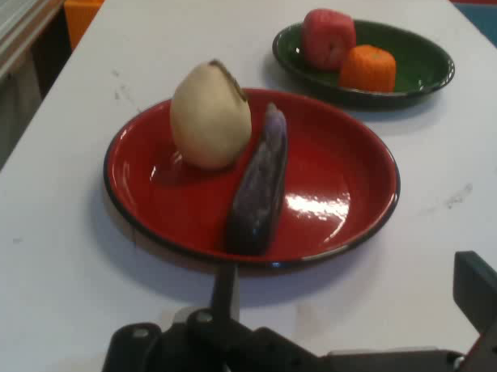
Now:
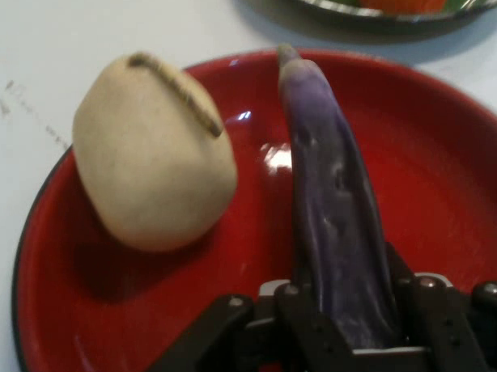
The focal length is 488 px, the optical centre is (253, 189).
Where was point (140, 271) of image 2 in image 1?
[166, 173]
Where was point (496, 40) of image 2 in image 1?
[418, 117]
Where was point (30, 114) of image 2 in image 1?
[130, 101]
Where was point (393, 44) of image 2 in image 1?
[352, 107]
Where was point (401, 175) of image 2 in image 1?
[323, 163]
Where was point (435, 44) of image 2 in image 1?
[378, 112]
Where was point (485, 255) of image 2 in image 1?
[352, 202]
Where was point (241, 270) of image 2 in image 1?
[218, 183]
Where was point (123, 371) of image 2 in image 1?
[145, 204]
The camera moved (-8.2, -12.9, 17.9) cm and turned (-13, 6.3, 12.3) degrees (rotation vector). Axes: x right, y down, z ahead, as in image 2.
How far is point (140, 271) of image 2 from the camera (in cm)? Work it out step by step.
Same point in image 1: (166, 173)
Lens distortion: small
Corrected for the turn = (166, 173) rotated by (13, -6.3, -12.3) degrees = (92, 85)
Disparity in y = 85 − 271 = -186 px
Pixels from centre = 85 − 189 = -104 px
Depth = (focal length × move down − pixels from centre × move ahead) ÷ disparity = (488 × (-12.9) − (-104) × 17.9) ÷ (-186) = (-6295.2 − (-1861.6)) ÷ (-186) = -4433.6 ÷ (-186) = 23.8 cm
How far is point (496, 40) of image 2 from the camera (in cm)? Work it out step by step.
Same point in image 1: (418, 117)
Lens distortion: small
Corrected for the turn = (418, 117) rotated by (13, -6.3, -12.3) degrees = (338, -28)
Disparity in x = 338 − 496 = -158 px
Pixels from centre = 338 − 253 = 85 px
Depth = (focal length × move right − pixels from centre × move ahead) ÷ disparity = (488 × (-8.2) − 85 × 17.9) ÷ (-158) = (-4001.6 − 1521.5) ÷ (-158) = -5523.1 ÷ (-158) = 35.0 cm
